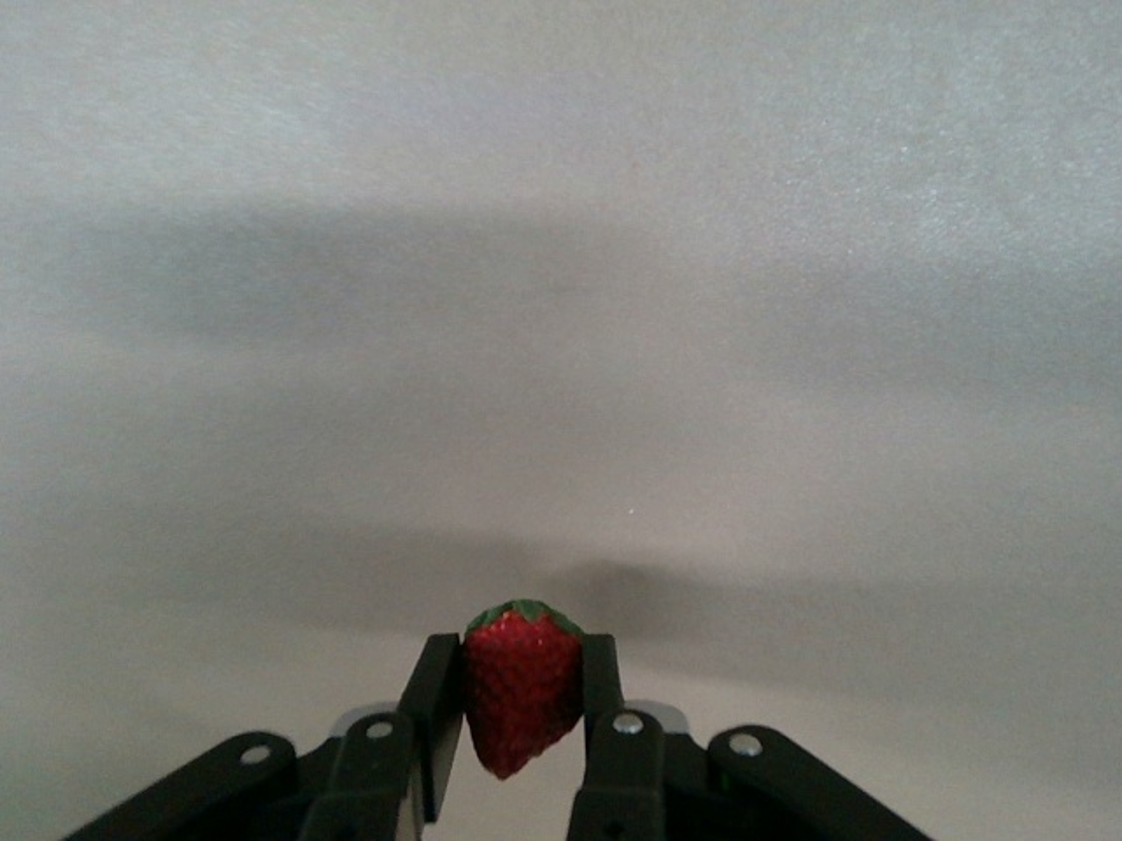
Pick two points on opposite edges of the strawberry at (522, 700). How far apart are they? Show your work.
Real size ≈ 3.5 cm
Endpoints: (522, 600), (522, 766)
Size in the image = 766 − 600 = 166 px
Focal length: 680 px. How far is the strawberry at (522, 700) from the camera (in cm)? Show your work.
Distance from the camera = focal length × real size ÷ size in the image = 680 × 3.5 ÷ 166 = 14.3 cm
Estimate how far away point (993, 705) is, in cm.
19.3
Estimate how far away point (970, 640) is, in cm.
18.7
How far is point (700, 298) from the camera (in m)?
0.169
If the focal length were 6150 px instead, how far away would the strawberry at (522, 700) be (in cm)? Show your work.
Distance from the camera = focal length × real size ÷ size in the image = 6150 × 3.5 ÷ 166 = 129.7 cm
